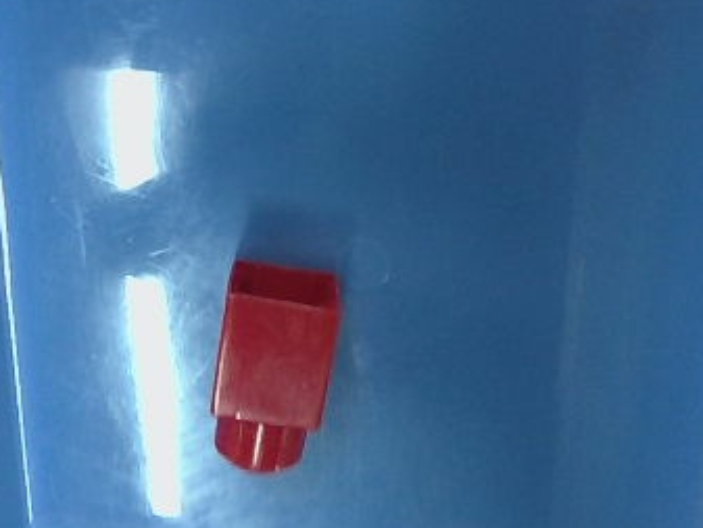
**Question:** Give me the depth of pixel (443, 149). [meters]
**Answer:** 0.270 meters

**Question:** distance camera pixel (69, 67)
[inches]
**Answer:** 10.2 inches

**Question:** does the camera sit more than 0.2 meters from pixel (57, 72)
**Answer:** yes

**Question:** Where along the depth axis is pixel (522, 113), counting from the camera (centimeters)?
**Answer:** 26.8 centimeters

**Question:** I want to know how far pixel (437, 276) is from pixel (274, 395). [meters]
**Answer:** 0.059 meters

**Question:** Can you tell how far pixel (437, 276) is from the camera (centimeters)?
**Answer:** 28.3 centimeters

